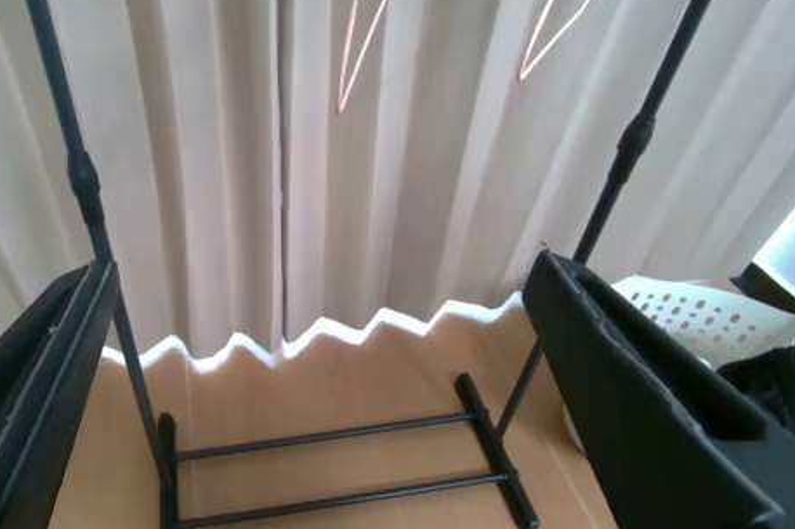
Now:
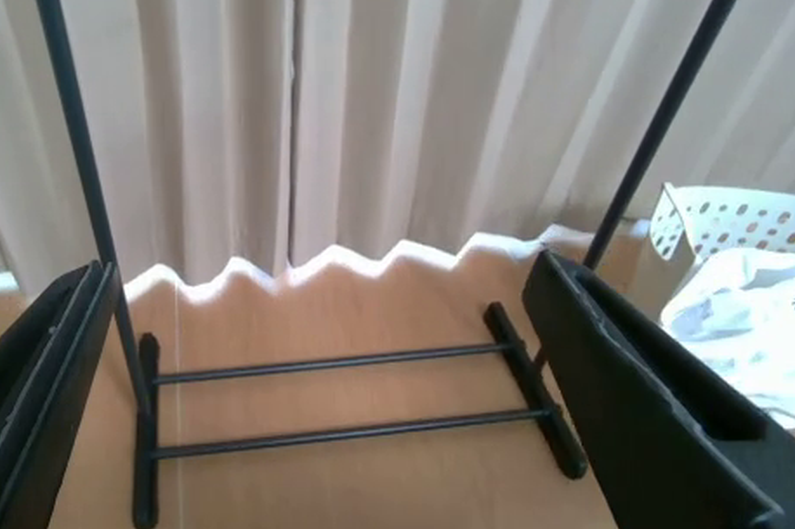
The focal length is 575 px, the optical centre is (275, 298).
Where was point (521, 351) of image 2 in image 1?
[485, 419]
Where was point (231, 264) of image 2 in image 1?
[233, 339]
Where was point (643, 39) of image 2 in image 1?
[580, 153]
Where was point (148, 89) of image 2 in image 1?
[159, 218]
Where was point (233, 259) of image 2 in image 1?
[235, 334]
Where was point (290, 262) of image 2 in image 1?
[285, 337]
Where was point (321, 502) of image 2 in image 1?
out of view
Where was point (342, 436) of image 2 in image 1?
[335, 504]
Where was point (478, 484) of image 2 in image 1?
out of view
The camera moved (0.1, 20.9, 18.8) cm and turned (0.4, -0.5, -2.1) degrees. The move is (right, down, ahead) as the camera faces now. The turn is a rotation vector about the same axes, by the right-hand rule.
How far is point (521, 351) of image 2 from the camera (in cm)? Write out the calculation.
Same point in image 1: (485, 419)
Lens distortion: small
Without the rotation = (485, 419) rotated by (-0.4, 0.5, 2.1) degrees = (486, 431)
Shift in y = 431 − 351 = 80 px
Pixels from centre = 431 − 298 = 133 px
Depth = (focal length × move down − pixels from centre × move ahead) / shift = (575 × 20.9 − 133 × 18.8) / 80 = (12017.5 − 2500.4) / 80 = 9517.1 / 80 = 119.0 cm
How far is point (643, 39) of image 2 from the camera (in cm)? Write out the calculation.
Same point in image 1: (580, 153)
Lens distortion: small
Without the rotation = (580, 153) rotated by (-0.4, 0.5, 2.1) degrees = (591, 168)
Shift in y = 168 − 39 = 129 px
Pixels from centre = 168 − 298 = -130 px
Depth = (focal length × move down − pixels from centre × move ahead) / shift = (575 × 20.9 − (-130) × 18.8) / 129 = (12017.5 − (-2444)) / 129 = 14461.5 / 129 = 112.1 cm
